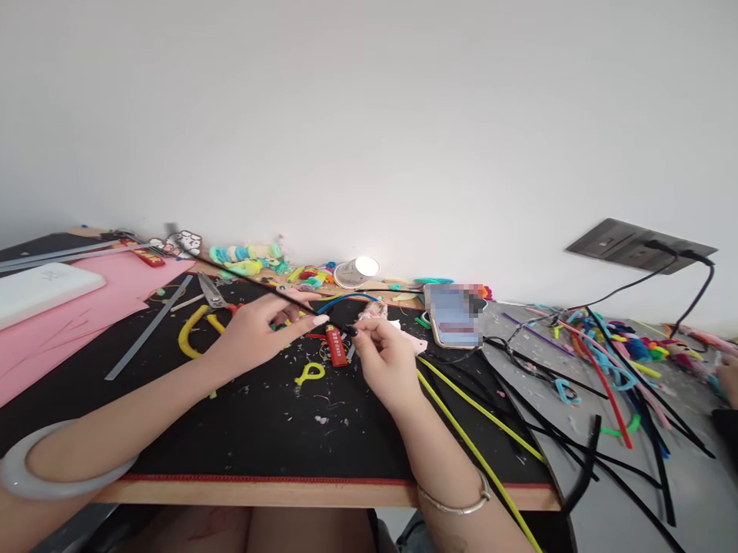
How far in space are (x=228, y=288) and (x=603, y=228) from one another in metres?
0.634

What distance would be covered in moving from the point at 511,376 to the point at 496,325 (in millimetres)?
137

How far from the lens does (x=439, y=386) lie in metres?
0.330

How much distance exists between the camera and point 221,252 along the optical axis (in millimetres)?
409

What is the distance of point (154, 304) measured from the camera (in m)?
0.319

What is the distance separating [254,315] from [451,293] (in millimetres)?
365

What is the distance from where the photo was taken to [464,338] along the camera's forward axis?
39.3 centimetres

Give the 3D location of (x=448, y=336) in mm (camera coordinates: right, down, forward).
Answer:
(127, 128, 390)

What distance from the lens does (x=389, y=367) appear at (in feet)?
0.795

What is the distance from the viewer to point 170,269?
37.4 centimetres

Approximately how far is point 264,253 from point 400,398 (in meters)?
0.353

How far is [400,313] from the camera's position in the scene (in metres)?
0.441

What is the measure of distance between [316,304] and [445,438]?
28.0 cm

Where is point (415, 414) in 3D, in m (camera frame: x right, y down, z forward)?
(0.044, 0.176, 0.232)

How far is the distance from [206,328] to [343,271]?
0.746ft

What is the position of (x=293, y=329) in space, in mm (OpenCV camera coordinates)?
(-75, 70, 236)

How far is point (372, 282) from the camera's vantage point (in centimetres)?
51.9

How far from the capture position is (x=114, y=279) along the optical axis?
32.8cm
